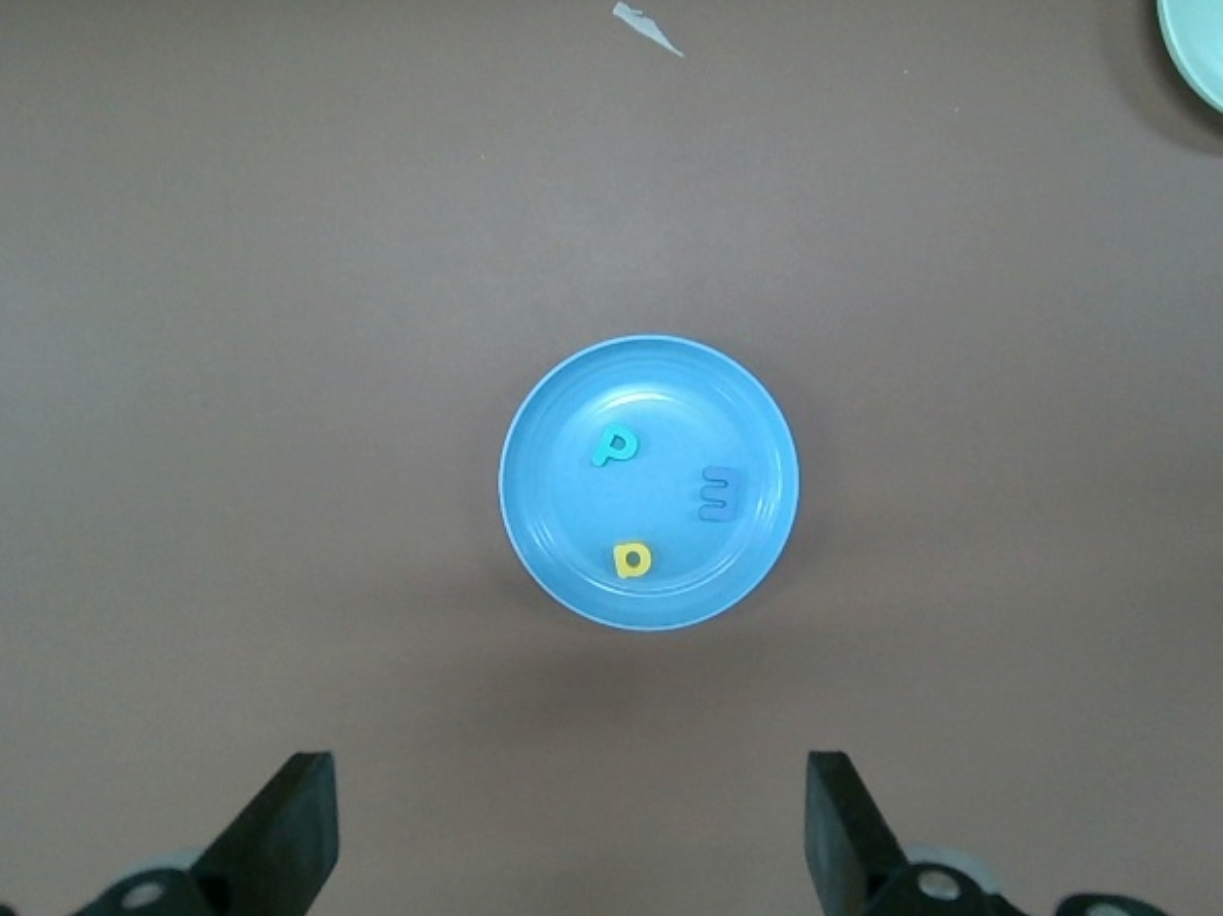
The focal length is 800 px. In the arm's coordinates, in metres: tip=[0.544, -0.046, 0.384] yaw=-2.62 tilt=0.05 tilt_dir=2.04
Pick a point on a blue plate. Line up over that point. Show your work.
Blue plate: pixel (647, 470)
Spot straight below the gripper: (610, 483)
Gap right in the image: about 0.026 m
Gap up in the image: about 0.008 m
Image right, in the arm's axes = (cos(yaw), sin(yaw)) = (cos(-2.62), sin(-2.62)) = (-0.867, -0.498)
Image up, in the arm's axes = (-sin(yaw), cos(yaw)) = (0.498, -0.867)
Move = gap right * image right + gap up * image up = 0.026 * (-0.867, -0.498) + 0.008 * (0.498, -0.867) = (-0.019, -0.020) m
New position = tip + move = (0.544, -0.046) + (-0.019, -0.020) = (0.525, -0.066) m
Distance to move = sqrt((-0.019)^2 + (-0.020)^2) = 0.028 m
Lined up already (within 0.02 m)? 0.028 >= 0.02, so no
